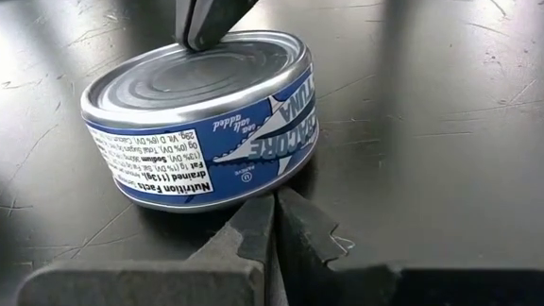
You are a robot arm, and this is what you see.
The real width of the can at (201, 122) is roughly 7 centimetres.
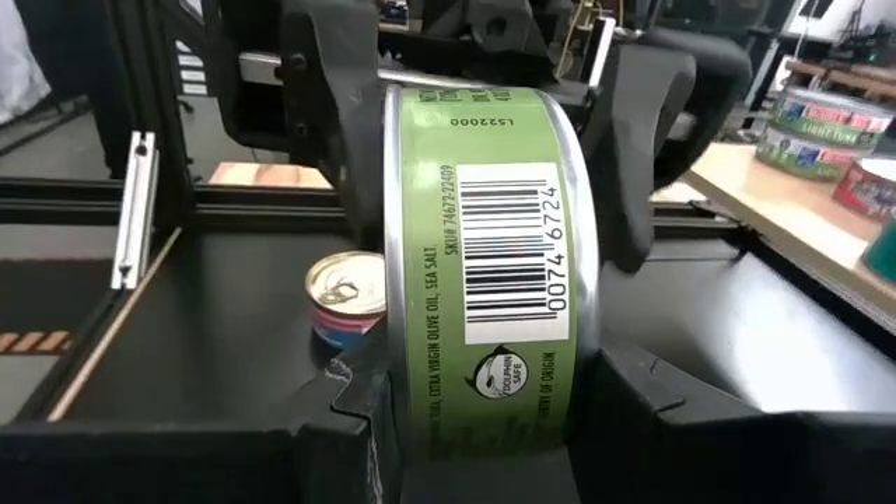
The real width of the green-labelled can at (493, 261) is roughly 3 centimetres.
